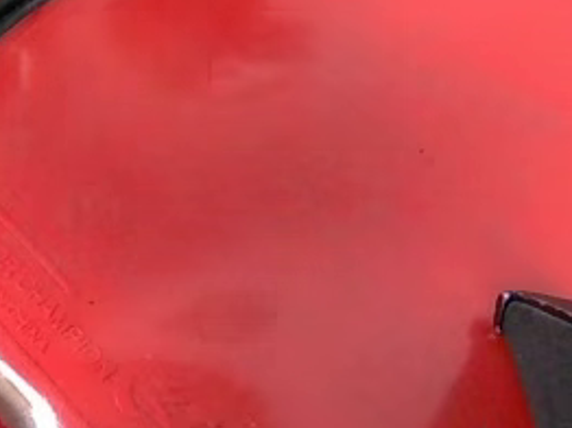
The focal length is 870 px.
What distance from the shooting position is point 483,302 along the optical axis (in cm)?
11.0

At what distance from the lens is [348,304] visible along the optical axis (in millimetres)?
107

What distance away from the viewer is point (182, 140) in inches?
4.41

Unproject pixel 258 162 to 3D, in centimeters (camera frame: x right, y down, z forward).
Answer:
(-0.4, -0.7, 11.3)

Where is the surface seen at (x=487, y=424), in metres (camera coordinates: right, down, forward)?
(0.023, 0.024, 0.102)

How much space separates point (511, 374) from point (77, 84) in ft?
0.211

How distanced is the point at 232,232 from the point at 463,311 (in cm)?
2.9

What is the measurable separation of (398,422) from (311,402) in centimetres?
1.0

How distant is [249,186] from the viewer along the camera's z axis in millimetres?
111

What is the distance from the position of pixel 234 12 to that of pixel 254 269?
37mm

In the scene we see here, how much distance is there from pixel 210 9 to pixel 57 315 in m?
0.048

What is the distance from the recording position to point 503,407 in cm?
10.3

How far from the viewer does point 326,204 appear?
11.2 centimetres

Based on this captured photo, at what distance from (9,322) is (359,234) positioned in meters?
0.045

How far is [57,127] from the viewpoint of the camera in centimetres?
10.9

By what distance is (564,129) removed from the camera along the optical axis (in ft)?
0.402

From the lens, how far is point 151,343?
10.0cm

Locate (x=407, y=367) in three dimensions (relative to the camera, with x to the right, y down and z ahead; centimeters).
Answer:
(1.4, 1.8, 10.5)
